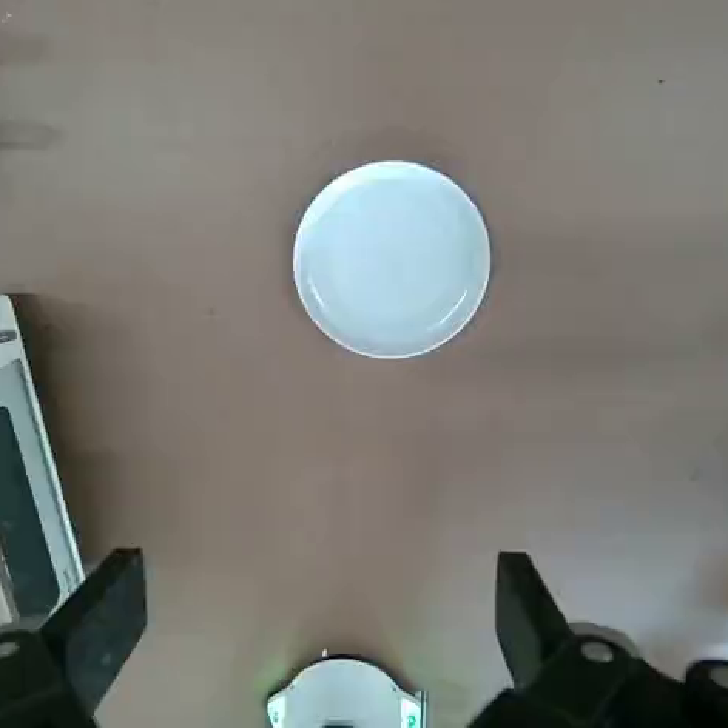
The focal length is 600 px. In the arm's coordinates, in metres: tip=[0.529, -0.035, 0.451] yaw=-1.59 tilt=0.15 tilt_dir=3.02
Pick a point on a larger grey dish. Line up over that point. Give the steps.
Larger grey dish: at (392, 258)
Spot straight below the gripper: (361, 294)
Gap right in the picture ≈ 0.029 m
Gap up in the picture ≈ 0.035 m
Picture right, in the arm's axes = (cos(yaw), sin(yaw)) = (cos(-1.59), sin(-1.59)) = (-0.019, -1.000)
Picture up, in the arm's axes = (-sin(yaw), cos(yaw)) = (1.000, -0.019)
Move = gap right × picture right + gap up × picture up = 0.029 × (-0.019, -1.000) + 0.035 × (1.000, -0.019) = (0.034, -0.030) m
New position = tip + move = (0.529, -0.035) + (0.034, -0.030) = (0.563, -0.065) m
Distance to move = √(0.034² + (-0.030)²) = 0.045 m
Already lined up (within 0.02 m)? 0.045 ≥ 0.02, so no
